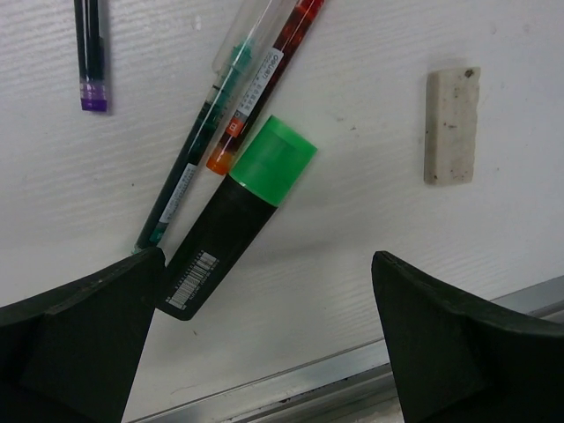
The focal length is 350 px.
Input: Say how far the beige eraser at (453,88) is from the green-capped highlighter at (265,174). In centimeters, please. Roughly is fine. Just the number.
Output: 9
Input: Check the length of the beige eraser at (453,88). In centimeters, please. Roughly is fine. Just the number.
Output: 5
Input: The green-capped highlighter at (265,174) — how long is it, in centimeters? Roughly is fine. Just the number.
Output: 10
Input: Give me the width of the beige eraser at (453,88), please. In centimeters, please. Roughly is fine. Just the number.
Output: 2
